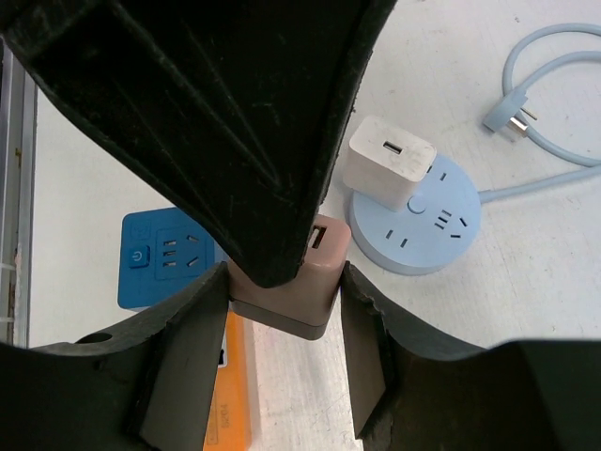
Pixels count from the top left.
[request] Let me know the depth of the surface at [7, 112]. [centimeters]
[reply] About 36.0 cm.
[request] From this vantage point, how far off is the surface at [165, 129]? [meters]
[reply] About 0.083 m.
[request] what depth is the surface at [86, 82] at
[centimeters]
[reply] About 7.2 cm.
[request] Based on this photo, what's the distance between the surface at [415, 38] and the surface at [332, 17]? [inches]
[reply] About 14.4 in.
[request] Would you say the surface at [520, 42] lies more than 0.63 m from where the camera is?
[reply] No.
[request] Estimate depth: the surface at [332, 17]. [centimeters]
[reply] About 6.6 cm.
